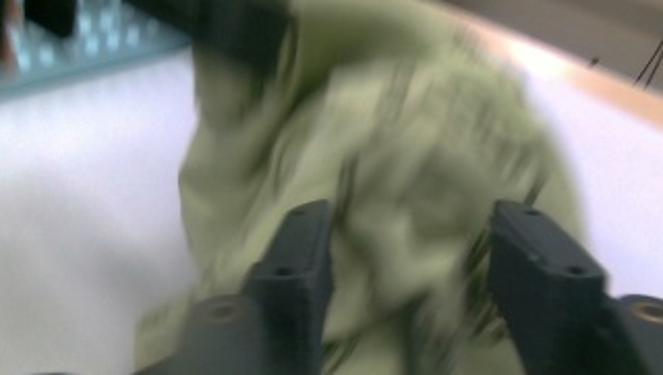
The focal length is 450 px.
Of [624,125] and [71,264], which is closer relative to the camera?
[71,264]

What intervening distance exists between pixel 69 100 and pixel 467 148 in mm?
333

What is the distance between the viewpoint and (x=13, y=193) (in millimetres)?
267

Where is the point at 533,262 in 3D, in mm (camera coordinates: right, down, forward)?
(35, 13, 74)

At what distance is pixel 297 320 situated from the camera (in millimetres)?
70

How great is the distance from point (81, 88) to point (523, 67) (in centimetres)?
38.3

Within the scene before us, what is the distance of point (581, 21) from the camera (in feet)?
4.211

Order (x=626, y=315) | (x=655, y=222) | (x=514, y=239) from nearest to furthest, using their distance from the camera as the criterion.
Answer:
(x=626, y=315), (x=514, y=239), (x=655, y=222)

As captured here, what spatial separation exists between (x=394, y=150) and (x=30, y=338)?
185 mm

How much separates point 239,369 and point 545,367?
4.9 centimetres

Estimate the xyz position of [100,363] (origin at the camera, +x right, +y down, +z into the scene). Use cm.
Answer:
(-9.2, 7.1, 18.5)

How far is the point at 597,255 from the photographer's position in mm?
225

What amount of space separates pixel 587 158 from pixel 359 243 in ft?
0.839

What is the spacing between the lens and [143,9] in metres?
0.117

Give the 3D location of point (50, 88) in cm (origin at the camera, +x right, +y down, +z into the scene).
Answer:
(-20.6, -7.3, 35.4)

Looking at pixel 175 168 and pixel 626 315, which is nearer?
pixel 626 315

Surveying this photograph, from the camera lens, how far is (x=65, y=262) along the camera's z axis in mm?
228

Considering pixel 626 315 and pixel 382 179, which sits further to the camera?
pixel 382 179

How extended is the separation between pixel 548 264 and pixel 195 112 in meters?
0.296

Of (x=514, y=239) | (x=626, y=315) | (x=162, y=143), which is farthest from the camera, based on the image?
(x=162, y=143)

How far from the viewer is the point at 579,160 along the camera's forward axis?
288 mm

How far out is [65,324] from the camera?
0.658 ft

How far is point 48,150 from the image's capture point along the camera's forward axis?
11.74 inches
